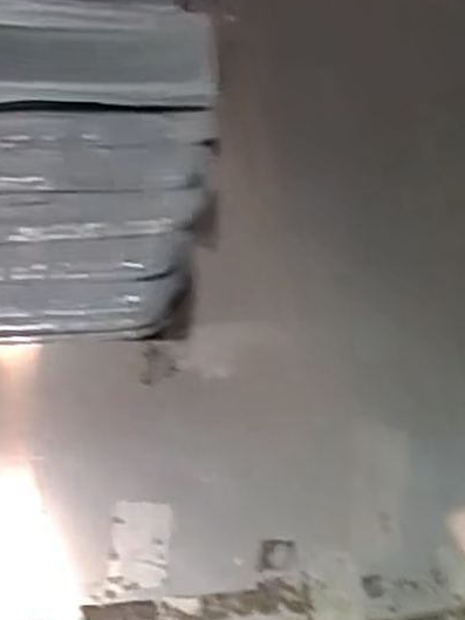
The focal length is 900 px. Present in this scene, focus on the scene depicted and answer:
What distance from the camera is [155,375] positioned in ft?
2.836

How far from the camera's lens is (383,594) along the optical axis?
0.717m

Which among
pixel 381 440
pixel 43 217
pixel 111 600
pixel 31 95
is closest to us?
pixel 111 600

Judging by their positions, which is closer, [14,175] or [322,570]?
[322,570]

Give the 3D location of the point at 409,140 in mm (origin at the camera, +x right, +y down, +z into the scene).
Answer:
(224, -213, 1142)

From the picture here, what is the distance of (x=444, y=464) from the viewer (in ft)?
2.628

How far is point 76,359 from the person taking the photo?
0.870m

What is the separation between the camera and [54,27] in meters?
1.125

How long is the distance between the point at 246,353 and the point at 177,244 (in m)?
0.164

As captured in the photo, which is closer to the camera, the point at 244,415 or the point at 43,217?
the point at 244,415

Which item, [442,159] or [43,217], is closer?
[43,217]

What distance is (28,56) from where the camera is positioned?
43.19 inches

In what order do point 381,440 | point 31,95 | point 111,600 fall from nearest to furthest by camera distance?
point 111,600
point 381,440
point 31,95

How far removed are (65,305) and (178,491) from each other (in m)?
0.245

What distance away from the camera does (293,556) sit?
747 mm

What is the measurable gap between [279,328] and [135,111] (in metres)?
0.353

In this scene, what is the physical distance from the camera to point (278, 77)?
44.84 inches

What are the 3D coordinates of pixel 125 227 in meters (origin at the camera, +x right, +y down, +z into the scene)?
(-0.113, -0.086, 0.978)

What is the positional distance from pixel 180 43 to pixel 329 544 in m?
0.662

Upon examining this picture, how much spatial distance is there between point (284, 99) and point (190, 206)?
240mm

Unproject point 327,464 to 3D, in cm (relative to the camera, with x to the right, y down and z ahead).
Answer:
(8.5, 13.9, 79.2)

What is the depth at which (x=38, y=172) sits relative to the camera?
3.356ft

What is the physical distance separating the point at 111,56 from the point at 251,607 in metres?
0.689
